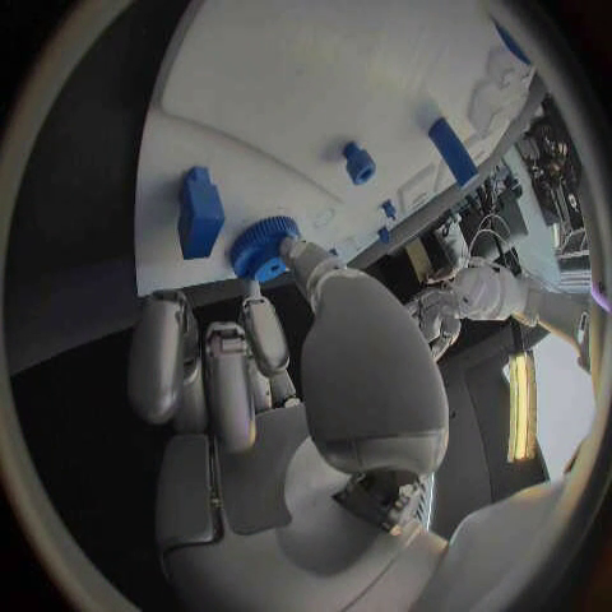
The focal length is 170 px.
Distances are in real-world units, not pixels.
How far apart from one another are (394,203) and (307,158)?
192mm

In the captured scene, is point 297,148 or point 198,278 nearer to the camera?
point 297,148

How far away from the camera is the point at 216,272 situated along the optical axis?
14.0 centimetres

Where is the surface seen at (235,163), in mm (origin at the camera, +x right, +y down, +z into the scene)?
(-31, -54, 67)

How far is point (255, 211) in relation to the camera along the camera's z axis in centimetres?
10.3

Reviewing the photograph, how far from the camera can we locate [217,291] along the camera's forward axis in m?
0.180

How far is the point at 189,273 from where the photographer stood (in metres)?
0.119

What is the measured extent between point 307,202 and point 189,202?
0.294ft

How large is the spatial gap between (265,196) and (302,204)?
0.035 m

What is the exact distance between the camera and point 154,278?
97 millimetres

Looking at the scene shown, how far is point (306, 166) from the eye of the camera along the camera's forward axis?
80 millimetres

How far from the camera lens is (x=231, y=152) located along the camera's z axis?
2.39 inches

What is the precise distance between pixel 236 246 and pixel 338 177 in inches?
3.26

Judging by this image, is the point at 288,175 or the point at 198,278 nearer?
the point at 288,175

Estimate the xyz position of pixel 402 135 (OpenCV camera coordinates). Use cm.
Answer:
(6.6, -9.0, 8.0)

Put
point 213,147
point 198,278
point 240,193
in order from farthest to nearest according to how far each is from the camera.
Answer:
1. point 198,278
2. point 240,193
3. point 213,147

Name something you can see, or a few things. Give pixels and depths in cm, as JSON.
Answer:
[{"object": "blue block", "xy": [199, 211], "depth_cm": 5.2}, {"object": "gear", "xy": [260, 246], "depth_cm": 11.9}]

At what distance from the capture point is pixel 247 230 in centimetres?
11.5
